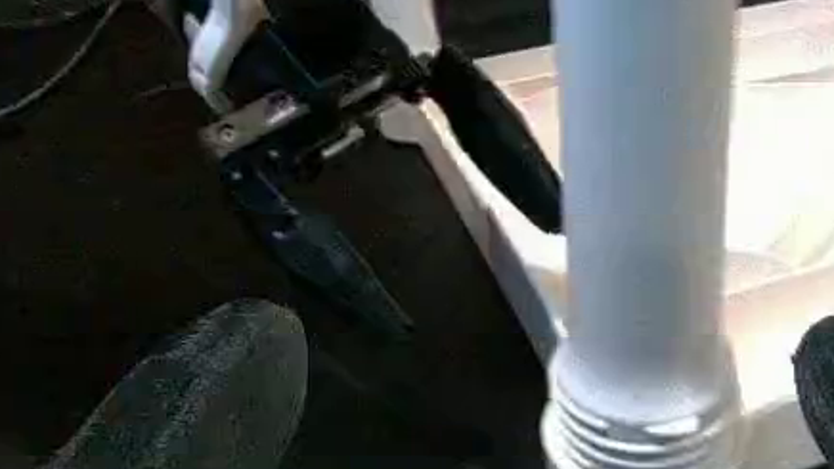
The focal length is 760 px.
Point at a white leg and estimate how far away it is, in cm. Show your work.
Location: (641, 429)
Opposite edges: (565, 195), (724, 195)
Span in pixels = 724 - 565 = 159 px
Physical span: about 3.7 cm
Distance from the camera = focal length * physical span / span in pixels = 760 * 3.7 / 159 = 17.7 cm
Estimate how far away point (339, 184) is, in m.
0.47
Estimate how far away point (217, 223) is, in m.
0.46
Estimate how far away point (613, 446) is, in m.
0.20
